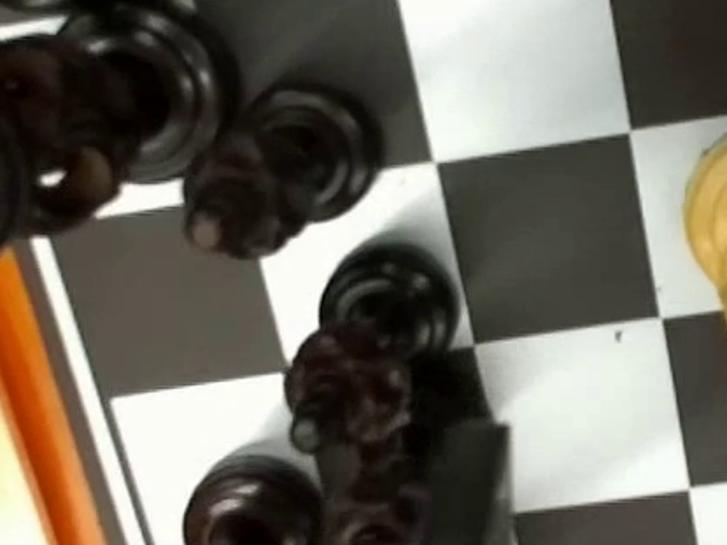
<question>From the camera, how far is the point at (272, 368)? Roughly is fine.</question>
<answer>11 inches</answer>
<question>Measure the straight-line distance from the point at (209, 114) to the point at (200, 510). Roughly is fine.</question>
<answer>3 inches</answer>
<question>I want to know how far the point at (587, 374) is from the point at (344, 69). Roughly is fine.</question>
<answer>3 inches</answer>
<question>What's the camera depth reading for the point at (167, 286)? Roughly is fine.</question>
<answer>11 inches</answer>
